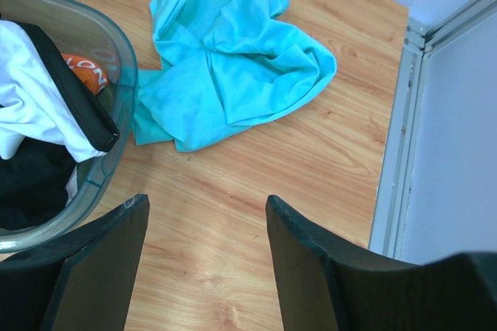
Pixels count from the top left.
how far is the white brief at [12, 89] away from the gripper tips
21.3 cm
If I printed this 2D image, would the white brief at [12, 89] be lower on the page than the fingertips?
no
